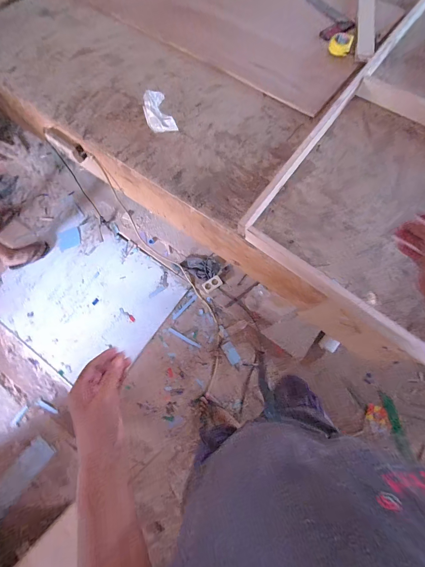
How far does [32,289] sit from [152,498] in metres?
1.24

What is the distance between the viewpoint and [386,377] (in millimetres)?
1266

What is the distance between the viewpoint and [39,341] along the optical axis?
4.547 ft

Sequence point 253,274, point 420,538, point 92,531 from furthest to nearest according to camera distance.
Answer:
point 253,274 > point 420,538 > point 92,531

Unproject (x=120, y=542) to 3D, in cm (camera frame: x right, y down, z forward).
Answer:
(-11.4, 32.1, 32.1)

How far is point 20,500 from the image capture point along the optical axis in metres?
1.18

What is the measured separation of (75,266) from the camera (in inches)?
59.73

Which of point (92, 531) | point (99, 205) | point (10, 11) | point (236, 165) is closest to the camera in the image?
point (92, 531)

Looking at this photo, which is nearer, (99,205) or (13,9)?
(13,9)

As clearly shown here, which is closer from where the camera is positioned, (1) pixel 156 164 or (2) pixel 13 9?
(1) pixel 156 164

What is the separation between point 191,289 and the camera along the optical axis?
4.762 feet

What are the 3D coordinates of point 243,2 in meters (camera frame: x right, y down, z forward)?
(0.118, -1.086, 1.000)

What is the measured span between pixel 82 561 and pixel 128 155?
853mm

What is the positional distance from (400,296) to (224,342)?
912mm

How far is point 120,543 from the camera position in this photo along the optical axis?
0.32 metres

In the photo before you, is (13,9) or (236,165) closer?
(236,165)

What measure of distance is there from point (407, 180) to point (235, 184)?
47.1 cm

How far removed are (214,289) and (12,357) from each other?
44.35 inches

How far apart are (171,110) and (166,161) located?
0.639 feet

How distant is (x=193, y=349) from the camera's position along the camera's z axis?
1.40m

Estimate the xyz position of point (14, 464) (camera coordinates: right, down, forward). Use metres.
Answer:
(-0.945, 0.866, 1.239)

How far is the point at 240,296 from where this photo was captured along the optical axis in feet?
4.45

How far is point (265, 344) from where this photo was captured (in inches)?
53.32
